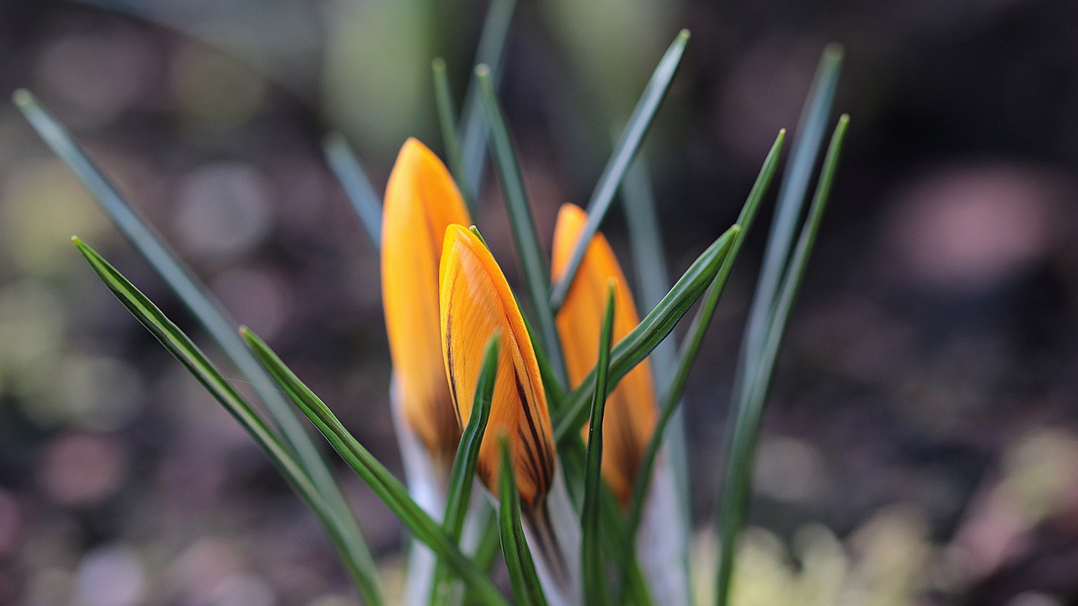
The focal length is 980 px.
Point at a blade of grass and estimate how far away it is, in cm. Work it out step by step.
Location: (696, 341)
Edge pixels: (619, 577), (781, 130)
Span in the image = √((781 - 619)² + (577 - 130)²) = 475 px
Actual span ≈ 5.0 cm
Distance from the camera = focal length × actual span / span in the image = 980 × 5.0 / 475 = 10.3 cm
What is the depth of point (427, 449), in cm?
12.0
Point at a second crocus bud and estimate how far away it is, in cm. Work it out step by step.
Location: (584, 353)
Edge pixels: (570, 204), (627, 502)
Span in the image = √((627 - 570)² + (502 - 204)²) = 303 px
Actual span ≈ 3.5 cm
Distance from the camera = focal length × actual span / span in the image = 980 × 3.5 / 303 = 11.3 cm
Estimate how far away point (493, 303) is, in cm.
8.9
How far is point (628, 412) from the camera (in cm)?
11.6
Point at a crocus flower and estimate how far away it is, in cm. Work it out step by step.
Location: (418, 295)
Edge pixels: (414, 139), (440, 463)
Span in the image = √((440 - 414)² + (463 - 139)²) = 325 px
Actual span ≈ 3.6 cm
Distance from the camera = focal length × actual span / span in the image = 980 × 3.6 / 325 = 10.9 cm
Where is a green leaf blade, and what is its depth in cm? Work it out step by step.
Location: (206, 318)
Edge pixels: (25, 89), (378, 603)
Span in the image = √((378 - 25)² + (603 - 89)²) = 624 px
Actual span ≈ 7.4 cm
Distance from the camera = focal length × actual span / span in the image = 980 × 7.4 / 624 = 11.6 cm
